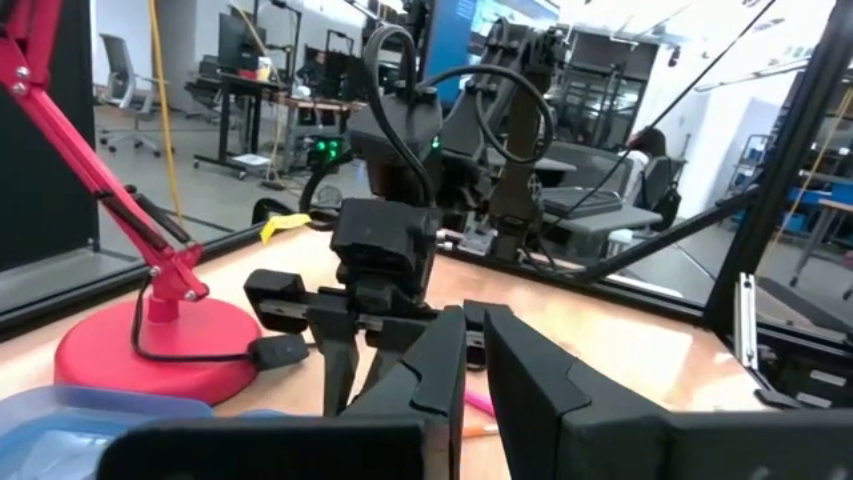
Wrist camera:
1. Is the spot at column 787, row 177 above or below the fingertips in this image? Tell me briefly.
The spot at column 787, row 177 appears above the fingertips in the image.
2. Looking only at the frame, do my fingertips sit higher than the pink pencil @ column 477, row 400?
Yes.
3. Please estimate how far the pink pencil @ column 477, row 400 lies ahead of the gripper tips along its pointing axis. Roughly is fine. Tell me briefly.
23 centimeters forward.
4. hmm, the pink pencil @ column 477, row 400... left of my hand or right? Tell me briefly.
Right.
